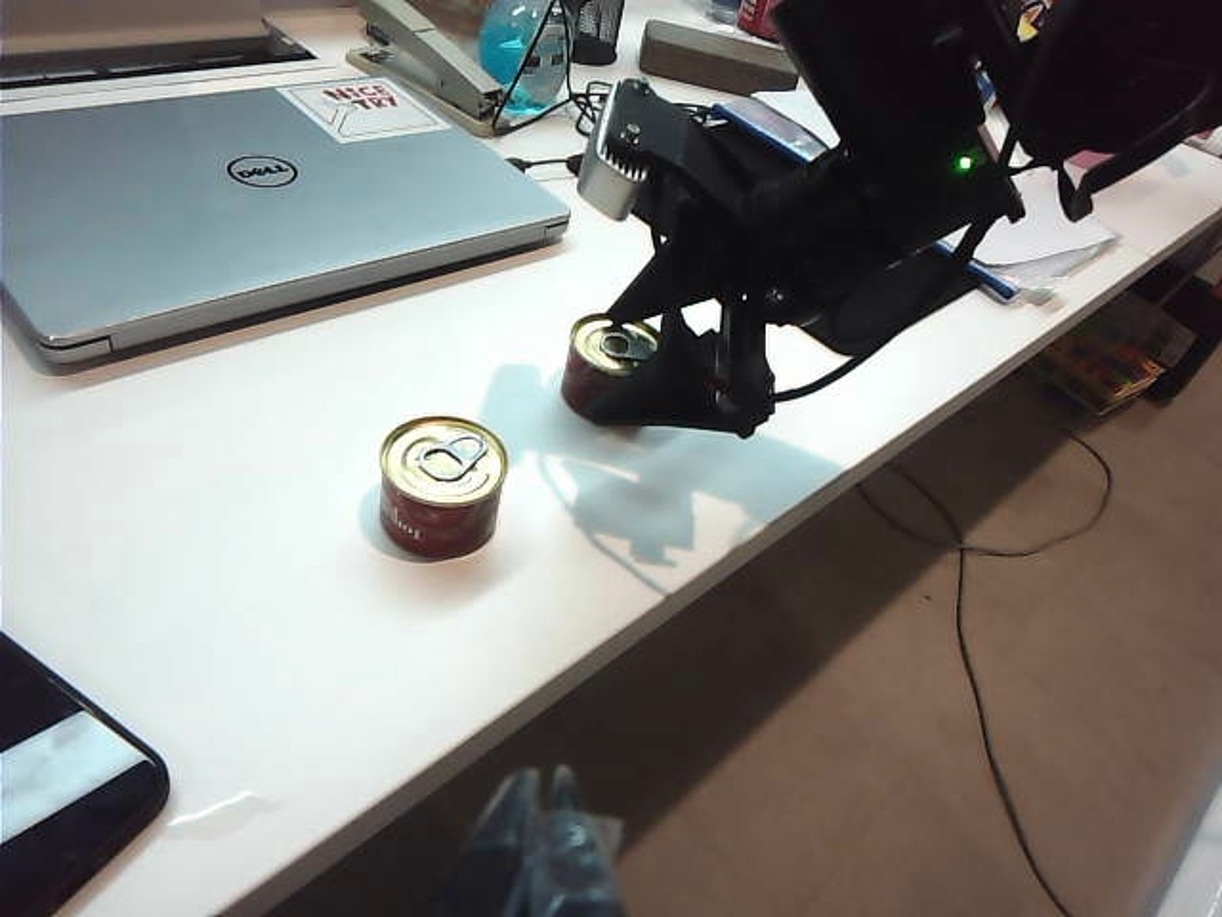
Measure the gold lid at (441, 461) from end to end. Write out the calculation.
Physical size ≈ 5.3 cm
Endpoints: (380, 461), (506, 461)
Size in pixels = 506 − 380 = 126 px
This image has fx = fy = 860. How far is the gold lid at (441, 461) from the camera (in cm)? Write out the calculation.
Distance from the camera = focal length × physical size ÷ size in pixels = 860 × 5.3 ÷ 126 = 36.2 cm
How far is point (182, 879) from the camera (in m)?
0.270
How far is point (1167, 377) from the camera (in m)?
2.261
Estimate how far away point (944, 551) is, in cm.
167.4
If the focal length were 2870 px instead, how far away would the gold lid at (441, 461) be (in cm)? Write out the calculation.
Distance from the camera = focal length × physical size ÷ size in pixels = 2870 × 5.3 ÷ 126 = 120.7 cm
